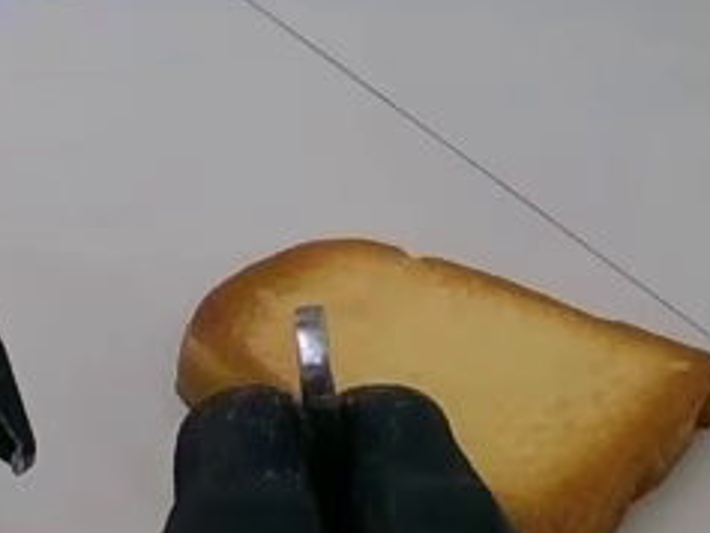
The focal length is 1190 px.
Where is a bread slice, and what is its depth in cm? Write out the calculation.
Pixel: (573, 408)
Edge pixels: (230, 279), (664, 475)
Span in the image = sqrt((664 - 230)^2 + (475 - 279)^2) = 476 px
Physical span: about 13.6 cm
Depth = focal length * physical span / span in the image = 1190 * 13.6 / 476 = 34.0 cm
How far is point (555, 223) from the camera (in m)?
0.45
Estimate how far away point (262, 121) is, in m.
0.51
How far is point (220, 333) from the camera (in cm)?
34.0
